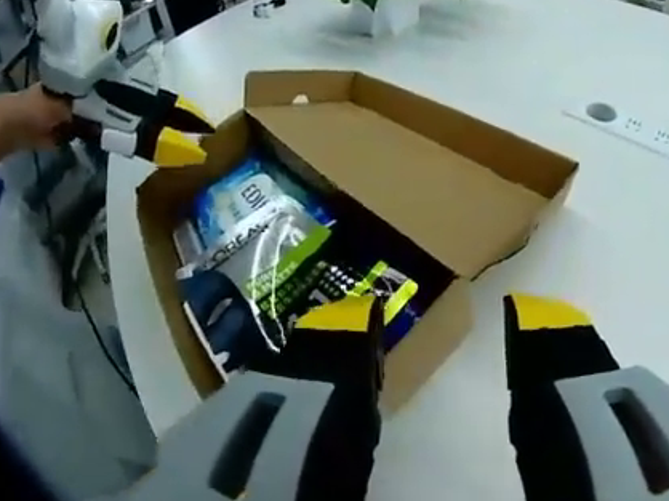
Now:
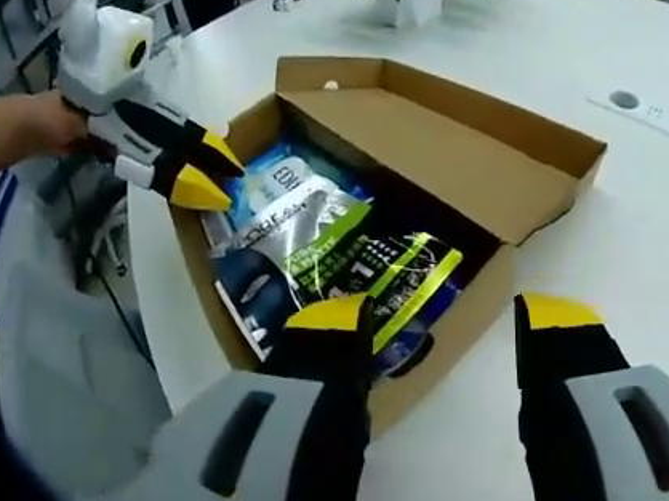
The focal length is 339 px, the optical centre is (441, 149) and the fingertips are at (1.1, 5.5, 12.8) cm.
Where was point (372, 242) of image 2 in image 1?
[330, 269]
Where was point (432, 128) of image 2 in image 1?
[399, 146]
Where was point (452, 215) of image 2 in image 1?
[407, 245]
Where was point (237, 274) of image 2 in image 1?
[203, 296]
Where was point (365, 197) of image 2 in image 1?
[327, 220]
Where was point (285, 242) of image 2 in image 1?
[249, 264]
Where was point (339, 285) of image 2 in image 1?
[298, 312]
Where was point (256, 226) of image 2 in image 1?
[222, 247]
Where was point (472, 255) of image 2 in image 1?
[426, 287]
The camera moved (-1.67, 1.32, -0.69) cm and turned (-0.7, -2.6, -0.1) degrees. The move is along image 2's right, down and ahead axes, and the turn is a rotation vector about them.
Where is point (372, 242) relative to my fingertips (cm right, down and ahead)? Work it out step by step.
In image 1: (330, 269)
Lens distortion: too large to triangulate
Estimated depth ≈ 20.1 cm
Right of the camera ≈ -4.3 cm
Down from the camera ≈ 5.8 cm
Offset = (right, down, depth) − fingertips = (-4.3, 5.8, 20.1) − (1.1, 5.5, 12.8) = (-5.4, 0.3, 7.3) cm
Would closing now pinch that exact spot? no
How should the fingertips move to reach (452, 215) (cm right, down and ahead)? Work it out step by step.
In image 1: (407, 245)
Lens distortion: small
Without the rotation = (407, 245) rotated by (0.7, 2.6, 0.1) degrees = (422, 240)
Disparity in x = 422 − 452 = -30 px
Pixels from centre = 422 − 441 = -19 px
Depth = (focal length × move right − pixels from centre × move ahead) / disparity = (339 × (-1.67) − (-19) × (-0.69)) / (-30) = (-566.13 − 13.11) / (-30) = -579.24 / (-30) = 19.3 cm
Right of the camera = (x − centre x) × depth / focal length = (452 − 441) × 19.3 / 339 = 0.6 cm
Down from the camera = (y − centre y) × depth / focal length = (215 − 149) × 19.3 / 339 = 3.8 cm
Offset = (right, down, depth) − fingertips = (0.6, 3.8, 19.3) − (1.1, 5.5, 12.8) = (-0.5, -1.7, 6.5) cm
Would closing now pinch that exact spot? no
